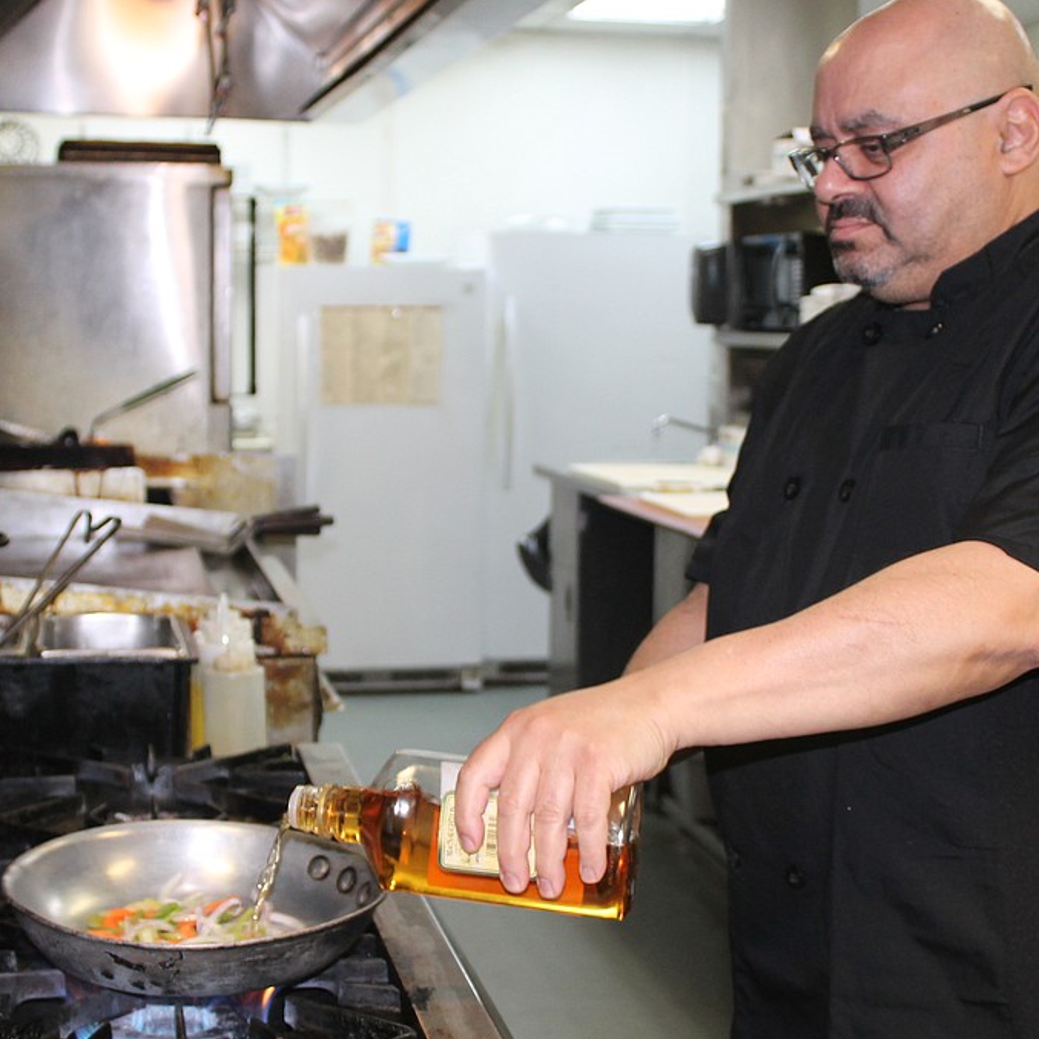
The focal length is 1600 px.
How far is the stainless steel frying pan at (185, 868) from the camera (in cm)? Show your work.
Edge pixels: (6, 899), (383, 899)
Actual span ~ 34.8 cm
Span in pixels = 383 - 6 = 377 px
Distance from the camera = focal length * actual span / span in pixels = 1600 * 34.8 / 377 = 147.7 cm
